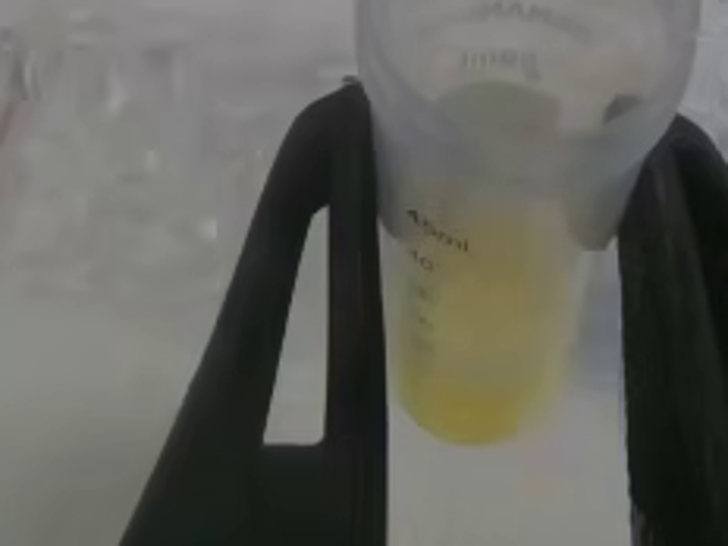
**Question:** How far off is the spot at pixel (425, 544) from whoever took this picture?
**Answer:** ~26.0 centimeters.

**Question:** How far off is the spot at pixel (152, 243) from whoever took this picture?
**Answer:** ~29.5 centimeters.

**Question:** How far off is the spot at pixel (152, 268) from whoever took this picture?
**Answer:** ~29.3 centimeters.

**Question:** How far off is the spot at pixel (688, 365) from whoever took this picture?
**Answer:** ~8.8 centimeters.

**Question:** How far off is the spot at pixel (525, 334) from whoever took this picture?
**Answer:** ~13.6 centimeters.

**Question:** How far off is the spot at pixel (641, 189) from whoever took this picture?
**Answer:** ~11.0 centimeters.

